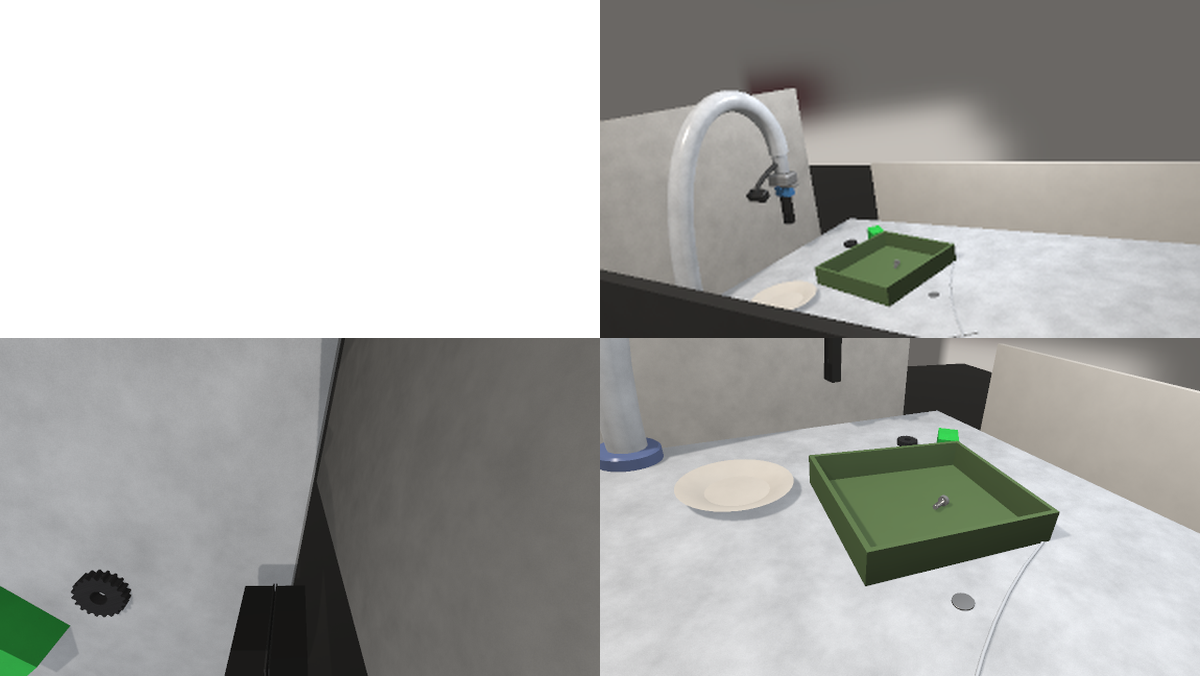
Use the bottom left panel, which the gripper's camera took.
Operator: Operator check: the gear seen at 97,600 left or right of TCP? Use a full sentence.
Robot: In the photo, the gear seen at 97,600 is found to the left of the gripper.
Operator: please estimate depth for the gear seen at 97,600
In inches, please. Use a full sentence.
Robot: The range from the camera to the gear seen at 97,600 is 9 inches.
Operator: Where's the block seen at 25,635 relative to the claw, left or right? Use a full sentence.
Robot: Measured against the claw, the block seen at 25,635 lies left.
Operator: State the up/down offset of the block seen at 25,635 from the gripper's pointing line in the gripper's own frame. In inches, please. Use a full sentence.
Robot: Viewed through the wrist-mounted camera, the block seen at 25,635 is displaced vertically from the gripper's boresight by 4 inches down.
